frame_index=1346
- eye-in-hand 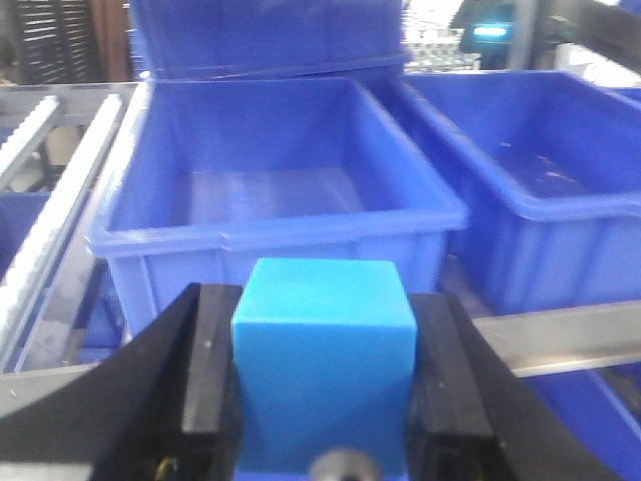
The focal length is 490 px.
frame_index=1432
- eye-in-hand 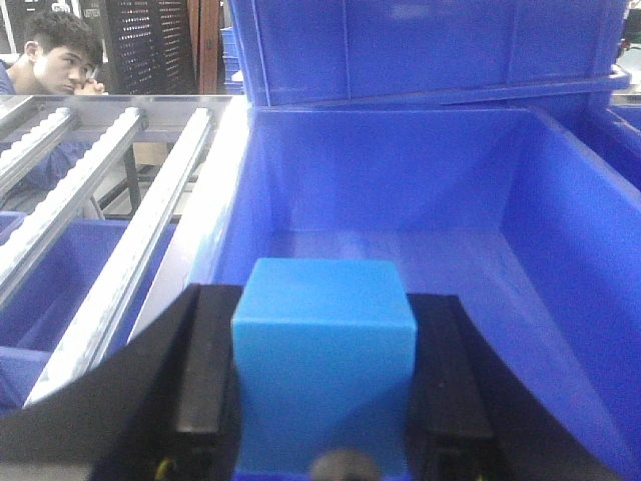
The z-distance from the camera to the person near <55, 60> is 1385 millimeters.
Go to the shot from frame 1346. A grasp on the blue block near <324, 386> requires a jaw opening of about 34 millimeters.
